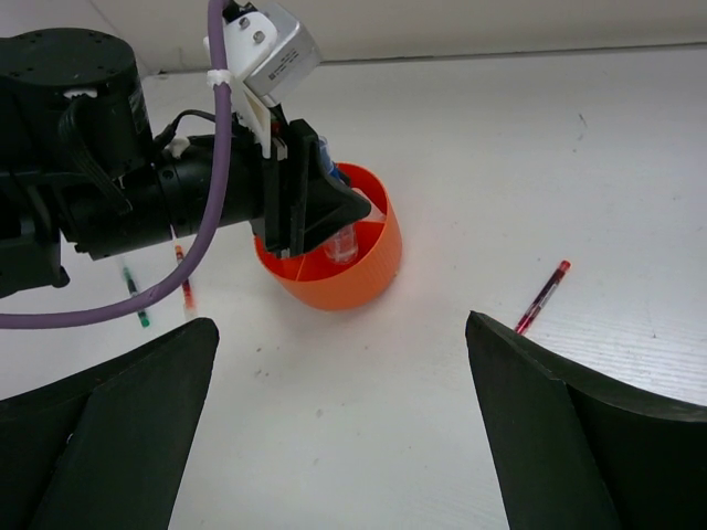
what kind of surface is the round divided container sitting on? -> It's on a flat white surface with a few small marks and scuffs.
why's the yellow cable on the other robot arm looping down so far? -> The cable looping down from that arm is purple, not yellow, and the photo doesn't show why it hangs that way.
Of pixel <305, 496> and pixel <293, 62>, which is a longer way from the camera? -> pixel <305, 496>
Let me know the depth of the organiser at <343, 282>. Report lengths in centimeters. Just the number. -> 41.7
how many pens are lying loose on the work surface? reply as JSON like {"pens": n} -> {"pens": 3}
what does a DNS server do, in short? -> Translates domain names into IP addresses
